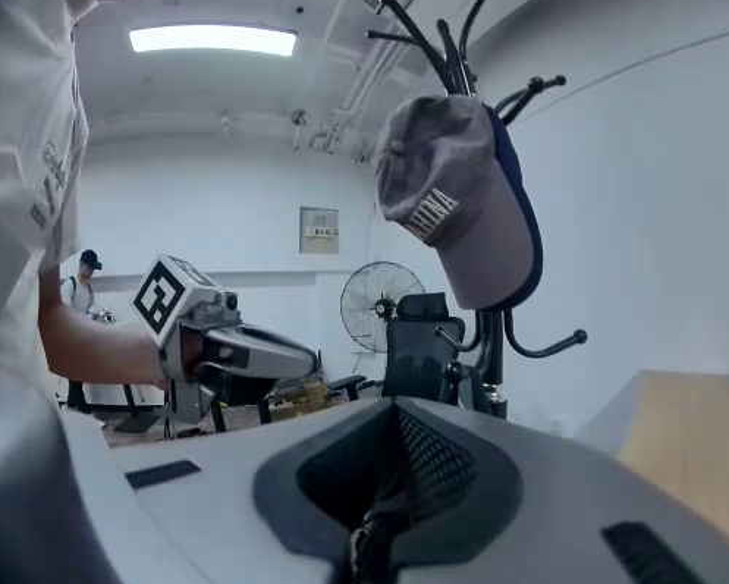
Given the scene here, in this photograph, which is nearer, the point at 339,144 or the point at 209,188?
the point at 209,188

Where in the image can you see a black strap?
[365,556]

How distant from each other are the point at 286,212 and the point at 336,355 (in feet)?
5.767

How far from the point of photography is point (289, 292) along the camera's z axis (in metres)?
2.462

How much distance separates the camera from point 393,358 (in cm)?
137.9

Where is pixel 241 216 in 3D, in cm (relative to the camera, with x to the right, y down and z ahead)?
(-133.3, -79.5, 221.3)

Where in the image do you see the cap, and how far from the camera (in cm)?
[456, 201], 19.1 cm

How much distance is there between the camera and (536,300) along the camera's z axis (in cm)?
97.4

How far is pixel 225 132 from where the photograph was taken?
1.978 metres

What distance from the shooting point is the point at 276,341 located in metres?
0.214

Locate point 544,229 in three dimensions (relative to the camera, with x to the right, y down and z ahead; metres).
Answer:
(0.932, -0.334, 0.906)

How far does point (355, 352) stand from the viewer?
2.707 metres

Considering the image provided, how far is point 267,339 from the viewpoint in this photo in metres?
0.241

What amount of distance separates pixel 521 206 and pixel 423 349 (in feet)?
3.845

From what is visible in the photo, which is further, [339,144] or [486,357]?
[339,144]

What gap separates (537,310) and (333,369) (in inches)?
88.81

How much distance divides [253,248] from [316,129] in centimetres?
150.6

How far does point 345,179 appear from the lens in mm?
2672

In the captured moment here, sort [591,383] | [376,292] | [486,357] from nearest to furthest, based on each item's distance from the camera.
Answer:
[486,357]
[591,383]
[376,292]
